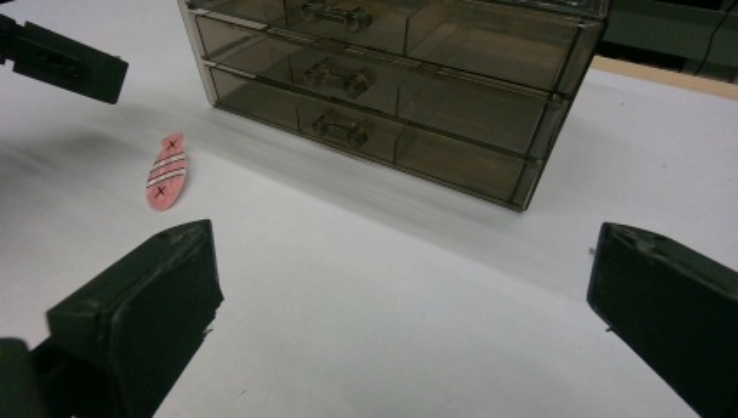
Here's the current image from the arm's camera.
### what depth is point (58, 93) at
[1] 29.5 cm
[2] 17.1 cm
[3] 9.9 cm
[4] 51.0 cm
1

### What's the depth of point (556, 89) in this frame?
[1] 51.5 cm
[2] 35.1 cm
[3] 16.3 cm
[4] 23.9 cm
3

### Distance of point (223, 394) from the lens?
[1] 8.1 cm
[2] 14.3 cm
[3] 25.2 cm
2

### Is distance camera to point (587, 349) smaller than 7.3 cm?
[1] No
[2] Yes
1

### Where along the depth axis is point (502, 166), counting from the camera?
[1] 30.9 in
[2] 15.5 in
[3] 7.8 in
3

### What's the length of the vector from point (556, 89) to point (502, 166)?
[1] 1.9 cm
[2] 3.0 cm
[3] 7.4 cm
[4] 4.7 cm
4

